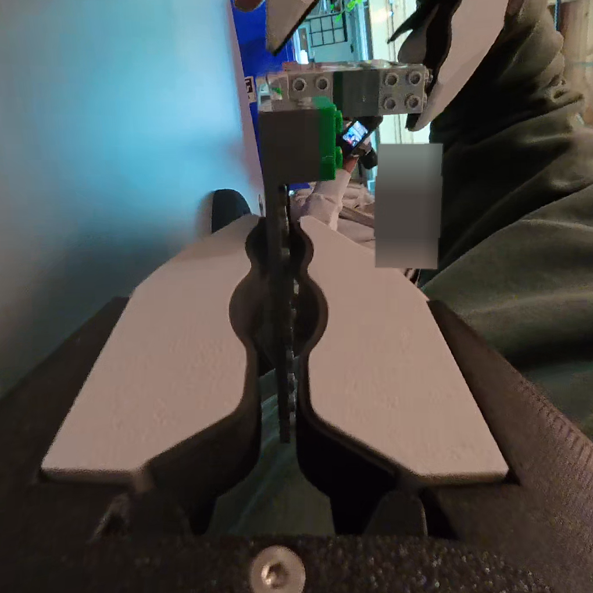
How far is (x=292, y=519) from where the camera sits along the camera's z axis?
23.2cm

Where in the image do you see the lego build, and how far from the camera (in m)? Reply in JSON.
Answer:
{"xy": [354, 92], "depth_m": 0.136}

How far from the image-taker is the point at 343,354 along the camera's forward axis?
0.083 meters

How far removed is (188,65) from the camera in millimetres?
320

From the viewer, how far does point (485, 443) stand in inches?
2.79

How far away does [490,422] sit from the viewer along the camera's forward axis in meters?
0.074

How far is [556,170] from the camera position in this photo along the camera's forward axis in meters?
0.373

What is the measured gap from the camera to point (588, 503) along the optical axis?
6.4cm

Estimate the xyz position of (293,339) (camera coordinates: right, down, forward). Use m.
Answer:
(-0.001, 0.011, 0.129)

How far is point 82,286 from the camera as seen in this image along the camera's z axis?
0.153 metres

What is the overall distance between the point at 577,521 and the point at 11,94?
0.156 m

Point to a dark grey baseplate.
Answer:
(285, 330)

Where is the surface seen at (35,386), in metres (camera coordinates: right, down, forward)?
(-0.041, 0.014, 0.075)

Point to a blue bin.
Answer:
(246, 60)

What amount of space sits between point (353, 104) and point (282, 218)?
5.2 centimetres
